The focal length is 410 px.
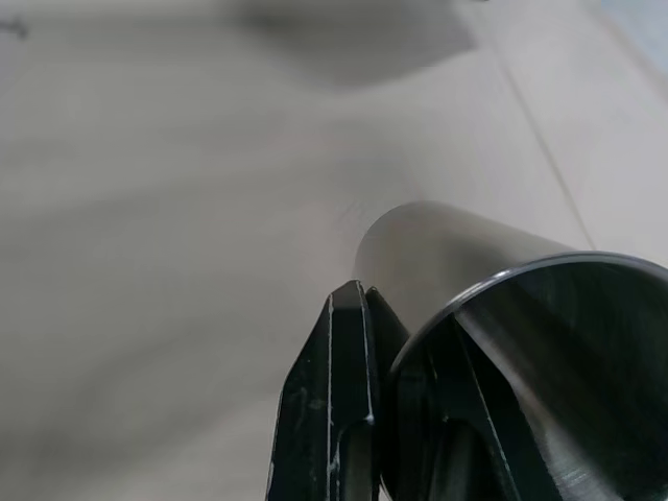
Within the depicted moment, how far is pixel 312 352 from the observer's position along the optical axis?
0.068m

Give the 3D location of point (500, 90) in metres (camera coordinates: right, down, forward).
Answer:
(0.099, -0.092, 0.235)

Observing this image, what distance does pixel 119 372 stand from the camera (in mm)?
118

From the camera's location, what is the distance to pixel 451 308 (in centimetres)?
7.0

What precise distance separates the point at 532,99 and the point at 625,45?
0.130m

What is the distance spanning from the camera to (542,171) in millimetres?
229

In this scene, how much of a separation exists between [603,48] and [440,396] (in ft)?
1.109

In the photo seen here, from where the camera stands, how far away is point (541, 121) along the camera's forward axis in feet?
0.794

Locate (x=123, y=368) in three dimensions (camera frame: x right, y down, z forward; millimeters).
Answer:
(-59, 35, 118)

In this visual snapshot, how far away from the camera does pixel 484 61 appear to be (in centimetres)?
23.6

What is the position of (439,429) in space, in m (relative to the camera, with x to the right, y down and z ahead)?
(0.016, 0.025, 0.057)

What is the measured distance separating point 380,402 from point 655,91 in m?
0.366

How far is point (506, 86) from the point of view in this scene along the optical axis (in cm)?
23.8

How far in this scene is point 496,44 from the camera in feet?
0.803

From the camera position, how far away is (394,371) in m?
0.064
